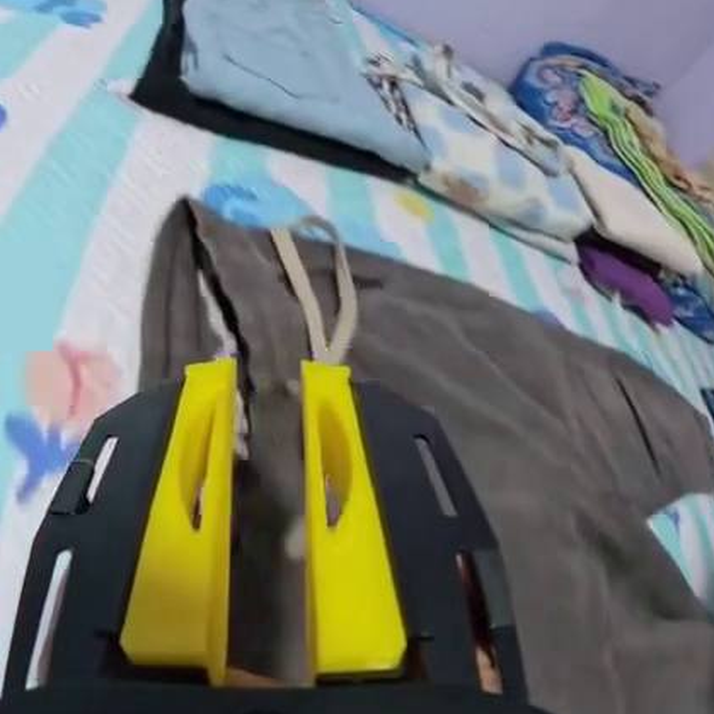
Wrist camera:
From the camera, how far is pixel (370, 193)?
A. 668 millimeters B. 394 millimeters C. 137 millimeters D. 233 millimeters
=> A. 668 millimeters
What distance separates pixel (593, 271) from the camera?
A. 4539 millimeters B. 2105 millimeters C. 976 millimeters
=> C. 976 millimeters
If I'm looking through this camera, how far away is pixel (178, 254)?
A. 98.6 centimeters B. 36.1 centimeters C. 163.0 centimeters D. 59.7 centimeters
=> B. 36.1 centimeters
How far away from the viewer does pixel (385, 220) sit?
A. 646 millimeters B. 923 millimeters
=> A. 646 millimeters
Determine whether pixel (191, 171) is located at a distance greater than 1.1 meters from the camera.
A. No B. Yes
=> A. No
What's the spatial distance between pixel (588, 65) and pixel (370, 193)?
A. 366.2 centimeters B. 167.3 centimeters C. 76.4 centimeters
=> B. 167.3 centimeters
